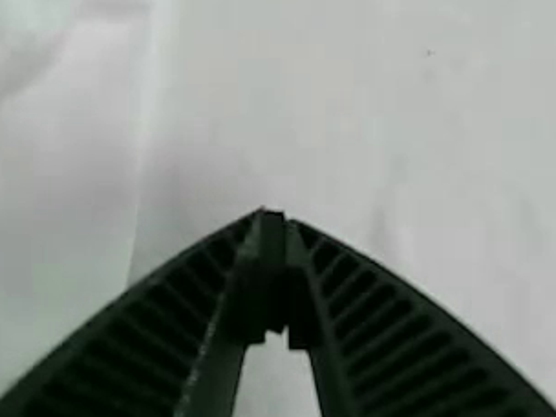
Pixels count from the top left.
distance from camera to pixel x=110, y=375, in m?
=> Roughly 0.09 metres.
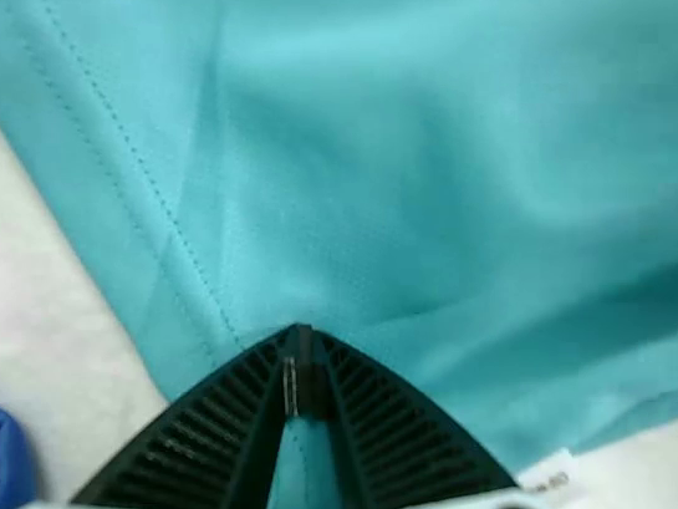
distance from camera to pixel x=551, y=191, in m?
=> Roughly 0.12 metres.
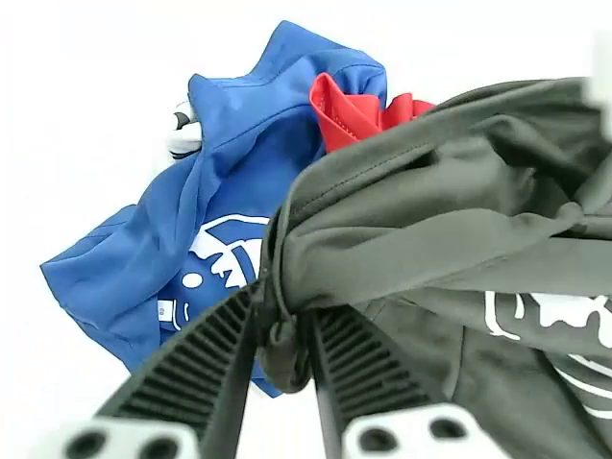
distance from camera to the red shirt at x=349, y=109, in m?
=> Roughly 0.23 metres.
